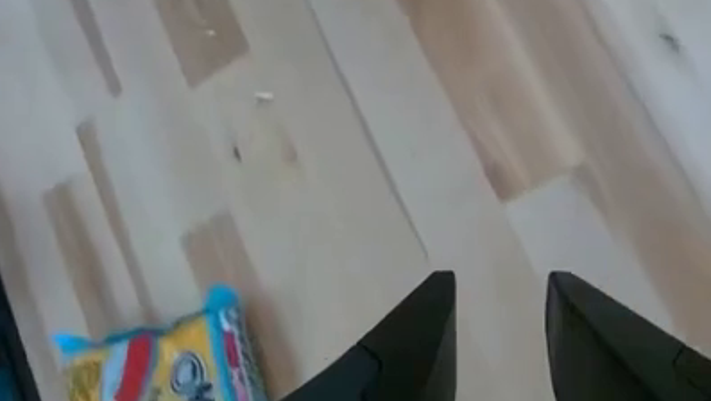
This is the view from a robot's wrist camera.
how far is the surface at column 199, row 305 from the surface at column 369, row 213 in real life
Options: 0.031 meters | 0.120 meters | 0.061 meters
0.120 meters
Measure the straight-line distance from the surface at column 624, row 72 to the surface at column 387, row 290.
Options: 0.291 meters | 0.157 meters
0.157 meters
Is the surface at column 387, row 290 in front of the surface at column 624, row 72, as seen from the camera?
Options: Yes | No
No
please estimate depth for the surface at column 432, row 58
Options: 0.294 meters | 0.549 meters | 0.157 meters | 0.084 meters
0.294 meters
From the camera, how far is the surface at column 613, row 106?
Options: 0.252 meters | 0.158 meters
0.252 meters
